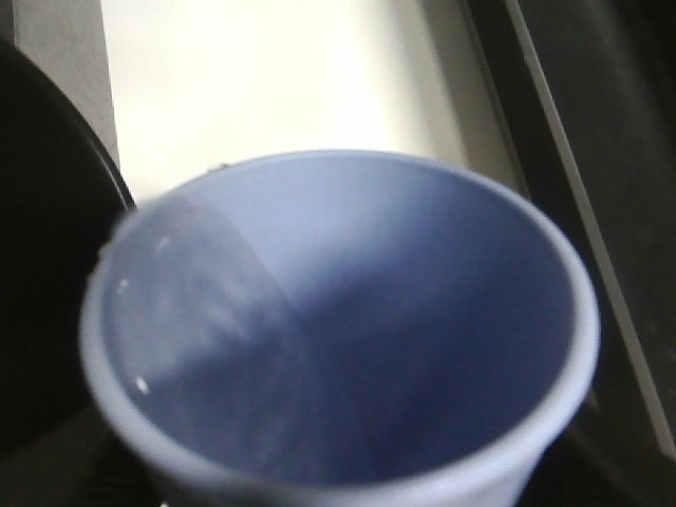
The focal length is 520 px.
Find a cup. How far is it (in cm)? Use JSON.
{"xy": [318, 327], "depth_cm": 13.3}
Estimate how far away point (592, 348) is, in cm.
6.9
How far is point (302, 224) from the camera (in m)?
0.120
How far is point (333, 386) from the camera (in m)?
0.139
